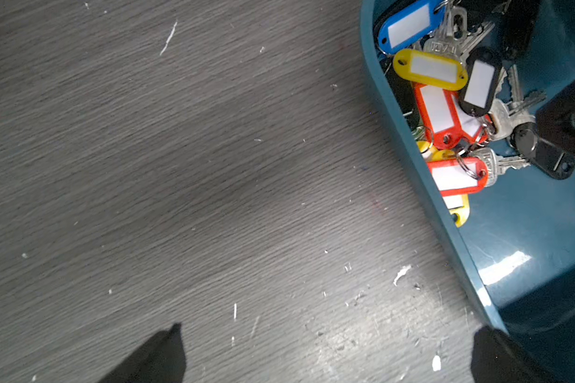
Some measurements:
Prompt: Straight-line distance, gripper fingertips to the small yellow-tagged key at x=422, y=67 (centimeters)? Number only.
Response: 16.6

